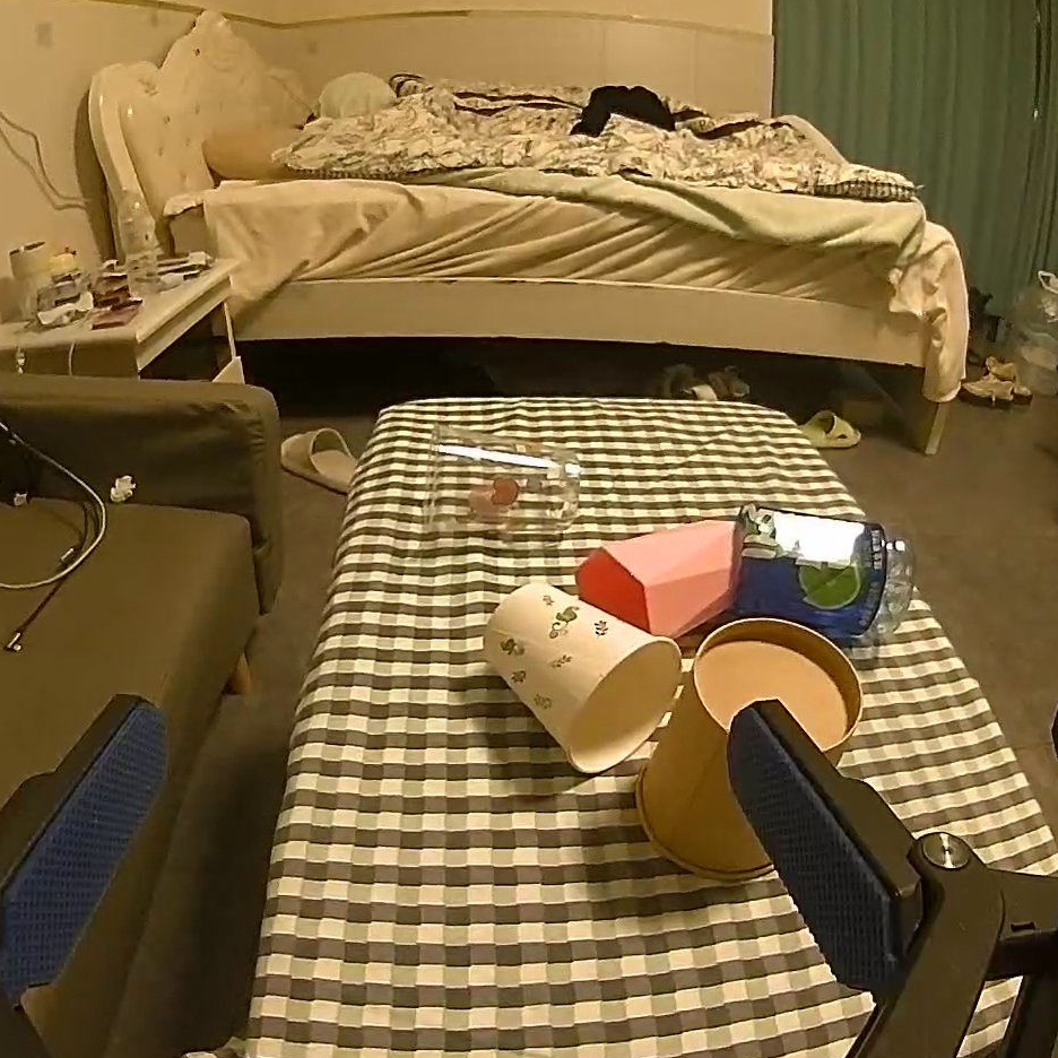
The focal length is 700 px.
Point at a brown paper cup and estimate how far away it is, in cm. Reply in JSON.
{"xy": [756, 659], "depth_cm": 26.5}
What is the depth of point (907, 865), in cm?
6.1
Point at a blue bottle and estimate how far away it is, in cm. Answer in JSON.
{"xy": [825, 572], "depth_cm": 34.4}
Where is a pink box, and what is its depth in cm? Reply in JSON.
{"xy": [662, 582], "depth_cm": 34.3}
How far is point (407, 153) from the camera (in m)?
1.449
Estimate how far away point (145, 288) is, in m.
1.152
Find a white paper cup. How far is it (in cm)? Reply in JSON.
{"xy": [599, 684], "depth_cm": 28.1}
